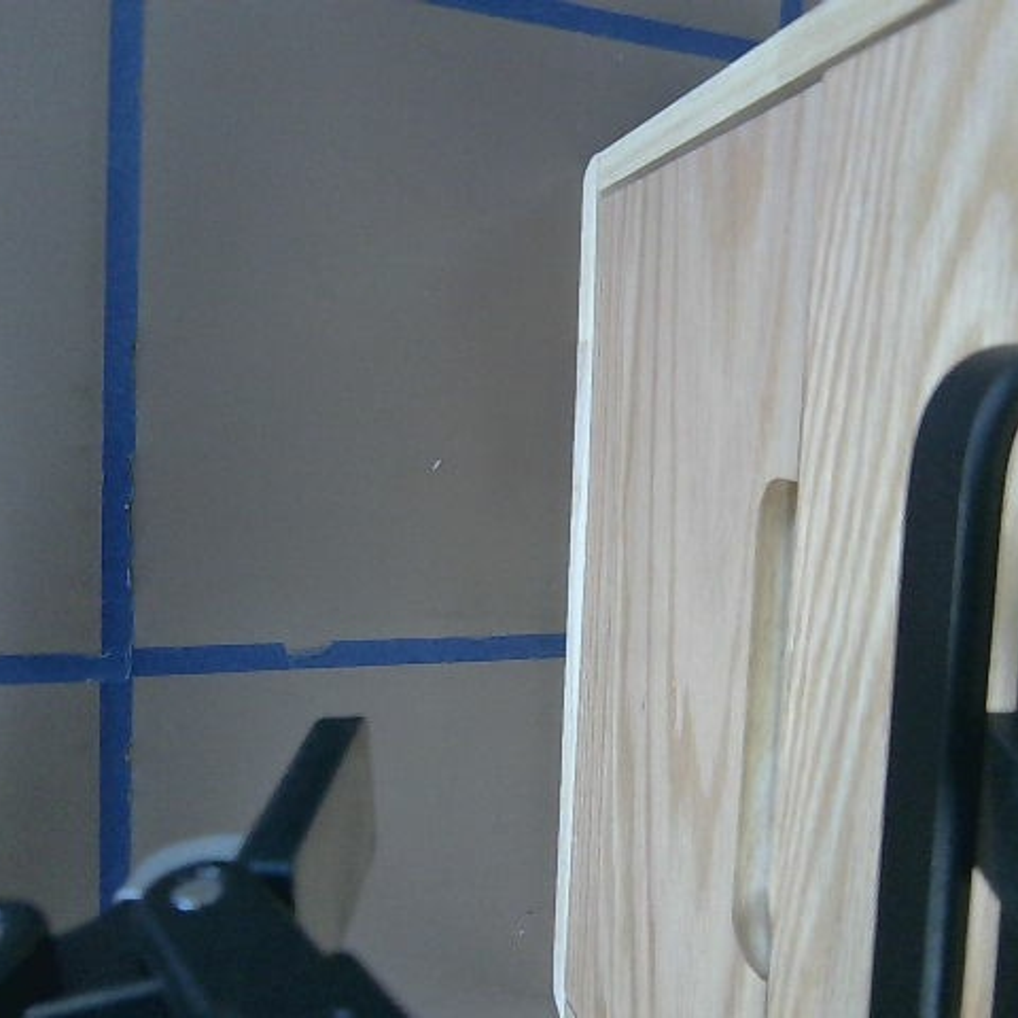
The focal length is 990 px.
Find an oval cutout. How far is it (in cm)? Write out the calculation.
Location: (762, 720)
Opposite edges: (749, 963), (777, 480)
Size in the image = √((777 - 749)² + (963 - 480)²) = 484 px
True size ≈ 12.1 cm
Depth = focal length × true size / size in the image = 990 × 12.1 / 484 = 24.8 cm
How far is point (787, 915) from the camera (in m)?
0.22
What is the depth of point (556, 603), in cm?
38.7
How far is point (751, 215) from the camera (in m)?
0.25
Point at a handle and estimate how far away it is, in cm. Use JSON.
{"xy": [949, 703], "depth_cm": 13.2}
